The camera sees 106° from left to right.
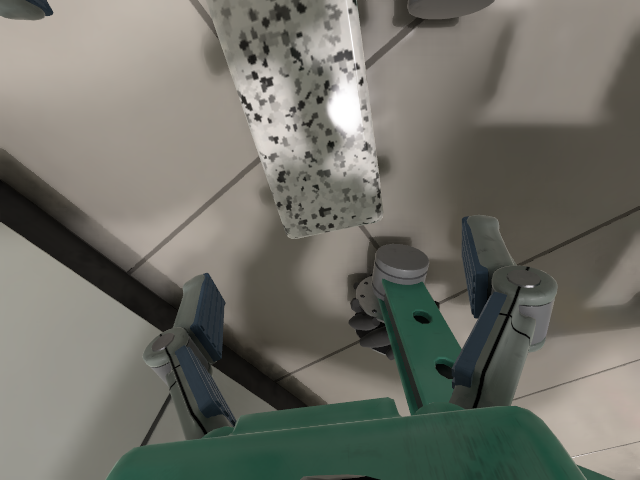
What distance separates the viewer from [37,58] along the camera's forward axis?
246mm

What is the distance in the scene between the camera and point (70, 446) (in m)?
0.20

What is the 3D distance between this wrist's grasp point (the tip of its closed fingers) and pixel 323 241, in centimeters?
21.0

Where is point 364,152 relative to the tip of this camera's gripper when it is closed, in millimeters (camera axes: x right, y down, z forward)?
(26, -74, 45)

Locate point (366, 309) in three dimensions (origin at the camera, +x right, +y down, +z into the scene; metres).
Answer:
(0.055, 0.082, 0.288)

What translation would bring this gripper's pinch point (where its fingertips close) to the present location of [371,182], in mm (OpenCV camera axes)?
(33, -56, 55)

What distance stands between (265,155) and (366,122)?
0.07 meters

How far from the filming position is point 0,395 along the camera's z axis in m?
0.19

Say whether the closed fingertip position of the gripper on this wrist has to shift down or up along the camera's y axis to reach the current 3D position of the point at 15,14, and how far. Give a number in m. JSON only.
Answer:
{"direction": "up", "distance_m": 0.082}

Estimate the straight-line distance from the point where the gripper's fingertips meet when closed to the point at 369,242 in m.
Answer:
0.22

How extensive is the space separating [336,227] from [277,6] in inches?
5.56

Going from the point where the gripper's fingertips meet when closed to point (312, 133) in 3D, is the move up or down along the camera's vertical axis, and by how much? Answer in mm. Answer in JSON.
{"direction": "up", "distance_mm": 86}

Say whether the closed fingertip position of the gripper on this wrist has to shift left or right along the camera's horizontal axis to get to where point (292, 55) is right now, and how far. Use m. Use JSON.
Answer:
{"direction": "left", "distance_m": 0.022}

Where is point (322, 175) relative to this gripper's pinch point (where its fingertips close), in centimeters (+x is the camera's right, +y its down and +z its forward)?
(-0.4, -6.0, 5.3)

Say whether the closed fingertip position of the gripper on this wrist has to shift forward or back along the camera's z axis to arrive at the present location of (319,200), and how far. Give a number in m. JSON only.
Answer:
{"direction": "forward", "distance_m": 0.062}

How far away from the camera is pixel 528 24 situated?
22.4 centimetres

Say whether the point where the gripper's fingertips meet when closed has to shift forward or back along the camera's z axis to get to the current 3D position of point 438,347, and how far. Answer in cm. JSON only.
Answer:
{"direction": "forward", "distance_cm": 6.8}

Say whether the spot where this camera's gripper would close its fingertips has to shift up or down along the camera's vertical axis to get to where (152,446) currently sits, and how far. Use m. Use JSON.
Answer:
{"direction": "down", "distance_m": 0.025}

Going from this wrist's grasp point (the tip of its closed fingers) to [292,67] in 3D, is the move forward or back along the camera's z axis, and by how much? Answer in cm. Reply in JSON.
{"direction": "forward", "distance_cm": 2.3}

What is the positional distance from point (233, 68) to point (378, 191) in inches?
4.94
